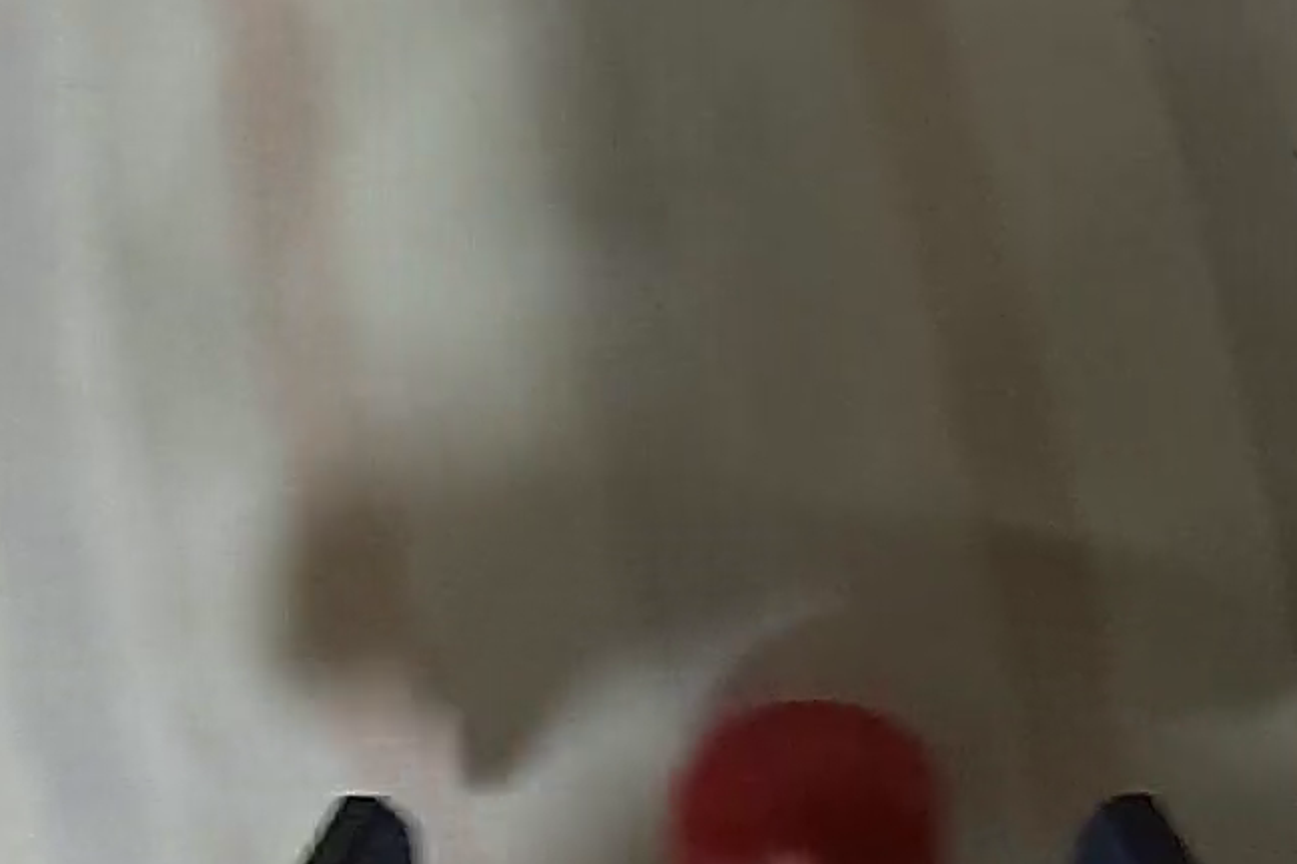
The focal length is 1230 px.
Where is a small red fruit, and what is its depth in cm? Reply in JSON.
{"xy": [804, 824], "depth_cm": 13.6}
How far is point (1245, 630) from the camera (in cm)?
15.1
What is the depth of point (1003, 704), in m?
0.149
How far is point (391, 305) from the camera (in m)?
0.147
